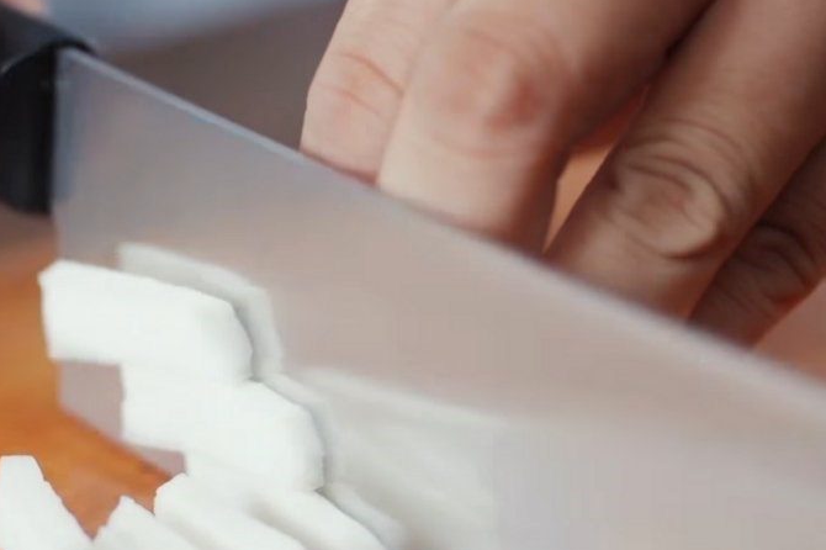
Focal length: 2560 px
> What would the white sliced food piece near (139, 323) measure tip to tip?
1.0 in.
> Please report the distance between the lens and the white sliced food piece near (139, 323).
12.2 in.
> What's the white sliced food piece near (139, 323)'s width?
0.4 in.
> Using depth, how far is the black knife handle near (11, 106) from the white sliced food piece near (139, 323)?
1.4 in.
